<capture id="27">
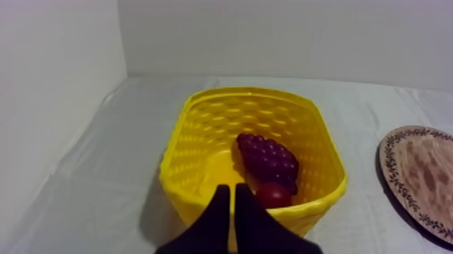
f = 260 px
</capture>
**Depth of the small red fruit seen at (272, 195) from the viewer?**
about 29.9cm

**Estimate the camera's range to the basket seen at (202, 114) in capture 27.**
about 38.5cm

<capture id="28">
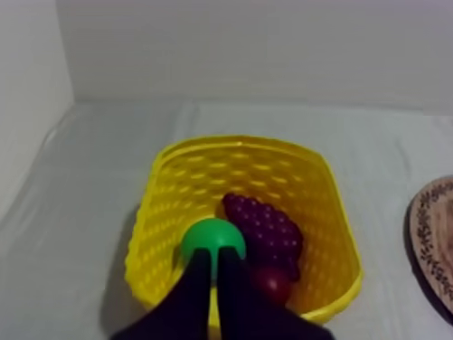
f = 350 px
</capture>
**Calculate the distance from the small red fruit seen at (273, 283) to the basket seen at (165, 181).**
about 15.7cm

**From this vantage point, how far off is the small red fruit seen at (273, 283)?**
about 31.6cm

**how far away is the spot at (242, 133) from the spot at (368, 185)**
about 22.9cm

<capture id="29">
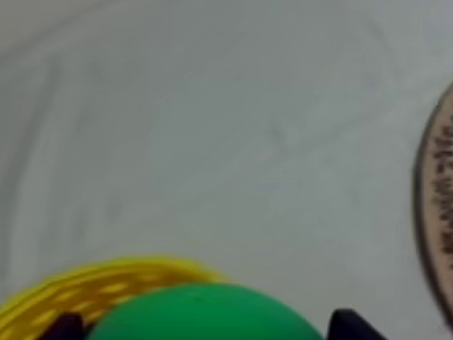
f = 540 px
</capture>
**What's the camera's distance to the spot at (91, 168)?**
about 44.0cm

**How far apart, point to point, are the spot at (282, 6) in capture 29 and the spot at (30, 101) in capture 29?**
about 25.0cm

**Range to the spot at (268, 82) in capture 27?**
about 65.5cm

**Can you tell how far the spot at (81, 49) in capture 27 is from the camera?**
about 46.2cm

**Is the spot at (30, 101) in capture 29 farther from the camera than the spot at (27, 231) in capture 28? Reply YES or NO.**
YES

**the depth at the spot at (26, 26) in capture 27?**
about 29.3cm

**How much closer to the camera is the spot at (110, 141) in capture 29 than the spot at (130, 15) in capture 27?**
16.7cm

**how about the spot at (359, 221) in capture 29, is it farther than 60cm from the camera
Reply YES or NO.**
NO

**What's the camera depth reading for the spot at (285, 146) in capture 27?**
about 39.6cm

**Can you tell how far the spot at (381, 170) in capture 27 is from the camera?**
about 37.6cm

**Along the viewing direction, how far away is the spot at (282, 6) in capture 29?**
about 47.8cm

